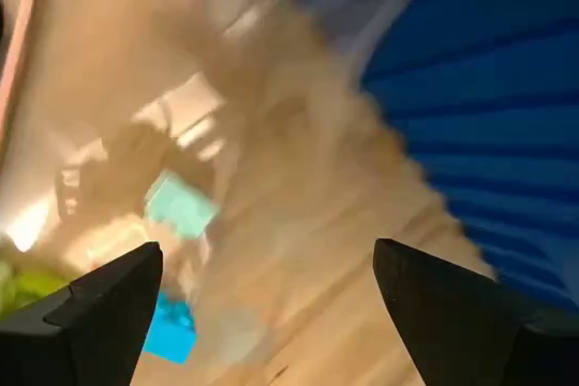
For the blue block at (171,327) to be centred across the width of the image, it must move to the right.
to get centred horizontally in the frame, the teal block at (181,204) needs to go right.
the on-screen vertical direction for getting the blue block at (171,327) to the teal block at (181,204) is up
